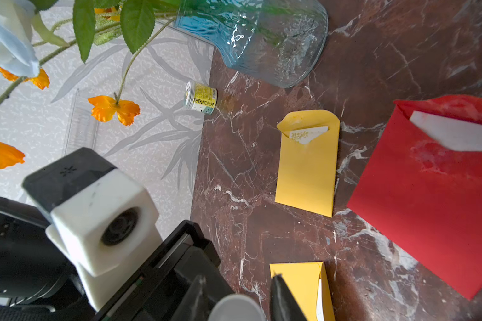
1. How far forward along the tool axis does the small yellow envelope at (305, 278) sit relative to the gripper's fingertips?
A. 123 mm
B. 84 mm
A
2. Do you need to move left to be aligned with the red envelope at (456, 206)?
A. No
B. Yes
A
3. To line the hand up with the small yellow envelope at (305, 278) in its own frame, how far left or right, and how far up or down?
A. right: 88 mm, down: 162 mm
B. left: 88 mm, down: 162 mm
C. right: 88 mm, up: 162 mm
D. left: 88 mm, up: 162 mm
A
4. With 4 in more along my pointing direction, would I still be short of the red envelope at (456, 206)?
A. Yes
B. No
B
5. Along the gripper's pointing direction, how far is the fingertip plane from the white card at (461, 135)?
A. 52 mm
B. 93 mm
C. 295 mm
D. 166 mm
B
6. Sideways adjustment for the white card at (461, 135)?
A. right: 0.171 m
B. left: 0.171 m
A
